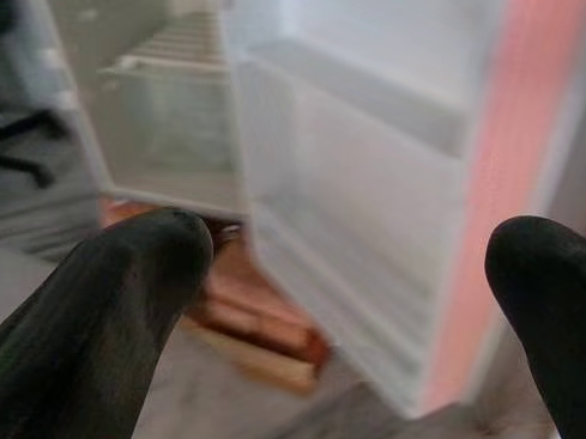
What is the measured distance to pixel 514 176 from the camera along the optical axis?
1.114 feet

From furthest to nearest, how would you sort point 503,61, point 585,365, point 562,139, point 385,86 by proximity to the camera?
point 385,86, point 562,139, point 503,61, point 585,365

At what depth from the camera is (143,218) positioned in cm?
8.8

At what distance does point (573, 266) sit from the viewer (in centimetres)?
7.4

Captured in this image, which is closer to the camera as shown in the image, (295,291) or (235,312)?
(295,291)

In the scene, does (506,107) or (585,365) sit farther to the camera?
(506,107)

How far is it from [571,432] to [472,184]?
0.275 m

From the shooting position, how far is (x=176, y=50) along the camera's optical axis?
88.8cm

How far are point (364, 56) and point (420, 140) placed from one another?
13.9 cm

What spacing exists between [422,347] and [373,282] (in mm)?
104

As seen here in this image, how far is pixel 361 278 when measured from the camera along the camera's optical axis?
573 millimetres

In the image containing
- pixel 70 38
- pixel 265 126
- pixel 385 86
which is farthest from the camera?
pixel 70 38

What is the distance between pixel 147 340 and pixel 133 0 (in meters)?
0.986

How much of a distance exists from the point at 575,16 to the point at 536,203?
5.58 inches

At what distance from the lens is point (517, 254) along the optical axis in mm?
90

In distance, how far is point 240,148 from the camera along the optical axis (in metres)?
0.639

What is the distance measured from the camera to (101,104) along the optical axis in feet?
2.987

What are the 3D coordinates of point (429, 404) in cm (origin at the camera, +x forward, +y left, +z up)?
(53.5, -15.0, -20.4)

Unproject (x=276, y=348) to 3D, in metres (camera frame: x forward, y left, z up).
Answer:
(0.901, 0.030, -0.236)

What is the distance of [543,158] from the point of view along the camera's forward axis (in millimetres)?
334

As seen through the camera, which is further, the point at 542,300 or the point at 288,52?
the point at 288,52

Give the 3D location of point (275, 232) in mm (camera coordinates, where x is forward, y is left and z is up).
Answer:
(682, 25, -18)

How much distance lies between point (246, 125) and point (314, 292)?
0.767ft
